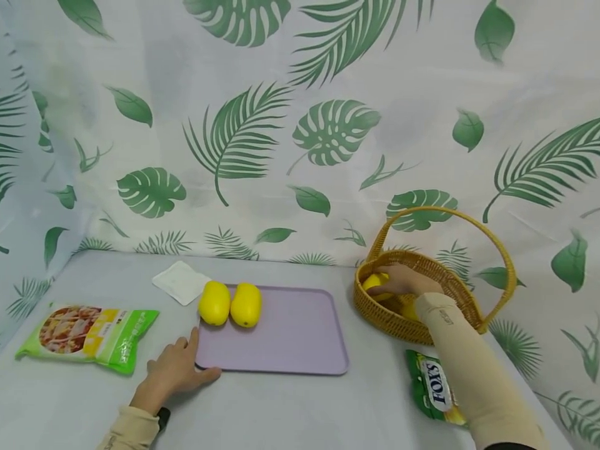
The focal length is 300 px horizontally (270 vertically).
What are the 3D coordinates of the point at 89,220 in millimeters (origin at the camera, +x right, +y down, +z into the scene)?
(-500, -12, 654)

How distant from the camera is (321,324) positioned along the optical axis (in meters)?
0.660

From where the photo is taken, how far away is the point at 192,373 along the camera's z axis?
469 mm

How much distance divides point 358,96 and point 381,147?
11.5 cm

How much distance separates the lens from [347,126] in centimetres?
55.2

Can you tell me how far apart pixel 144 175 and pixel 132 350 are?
38.6cm

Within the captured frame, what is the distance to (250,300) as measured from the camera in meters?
0.641

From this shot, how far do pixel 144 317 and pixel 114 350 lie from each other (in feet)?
0.284

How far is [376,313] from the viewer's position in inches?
26.07

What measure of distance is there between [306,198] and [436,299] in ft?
1.023

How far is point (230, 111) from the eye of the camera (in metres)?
0.514

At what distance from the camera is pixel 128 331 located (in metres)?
0.545

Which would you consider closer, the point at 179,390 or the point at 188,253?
the point at 179,390

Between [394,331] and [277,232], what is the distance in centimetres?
34.5

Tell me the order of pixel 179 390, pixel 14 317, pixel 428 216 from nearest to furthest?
pixel 179 390 < pixel 14 317 < pixel 428 216

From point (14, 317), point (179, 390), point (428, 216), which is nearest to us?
point (179, 390)

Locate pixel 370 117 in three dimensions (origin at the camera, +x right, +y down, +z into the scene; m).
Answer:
(0.120, -0.206, 0.548)

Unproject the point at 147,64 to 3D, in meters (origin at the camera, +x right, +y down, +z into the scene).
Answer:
(-0.244, -0.288, 0.456)

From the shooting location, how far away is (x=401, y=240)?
2.614ft

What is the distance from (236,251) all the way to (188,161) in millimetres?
306

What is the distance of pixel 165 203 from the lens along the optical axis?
0.658 meters

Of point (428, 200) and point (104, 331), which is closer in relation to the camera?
point (104, 331)

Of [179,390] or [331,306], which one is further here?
[331,306]
